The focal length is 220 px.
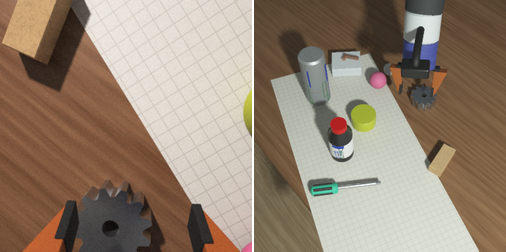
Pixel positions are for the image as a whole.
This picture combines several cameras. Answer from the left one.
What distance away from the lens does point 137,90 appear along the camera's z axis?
0.554 ft

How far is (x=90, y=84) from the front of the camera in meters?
0.17

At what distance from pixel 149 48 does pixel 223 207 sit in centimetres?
13.3

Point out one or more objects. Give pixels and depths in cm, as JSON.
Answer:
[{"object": "box", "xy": [36, 27], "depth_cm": 15.2}, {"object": "gear", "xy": [117, 211], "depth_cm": 15.6}]

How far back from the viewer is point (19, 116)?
18.0cm

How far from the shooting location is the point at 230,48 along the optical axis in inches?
6.31

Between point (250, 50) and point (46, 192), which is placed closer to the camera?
point (250, 50)

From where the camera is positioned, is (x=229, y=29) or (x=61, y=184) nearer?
(x=229, y=29)

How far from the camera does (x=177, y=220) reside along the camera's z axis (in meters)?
0.17

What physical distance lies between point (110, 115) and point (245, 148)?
0.10 meters

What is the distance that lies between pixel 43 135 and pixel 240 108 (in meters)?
0.15

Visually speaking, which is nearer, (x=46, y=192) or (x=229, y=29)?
(x=229, y=29)

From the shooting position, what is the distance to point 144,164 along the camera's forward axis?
173 mm

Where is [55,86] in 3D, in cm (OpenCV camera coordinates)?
(-5.5, -3.1, 17.5)

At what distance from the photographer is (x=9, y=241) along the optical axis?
0.19 meters

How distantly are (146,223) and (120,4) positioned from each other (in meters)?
0.16

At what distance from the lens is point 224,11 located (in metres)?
0.16

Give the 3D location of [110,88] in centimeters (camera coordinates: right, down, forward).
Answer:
(-1.2, -2.9, 17.1)
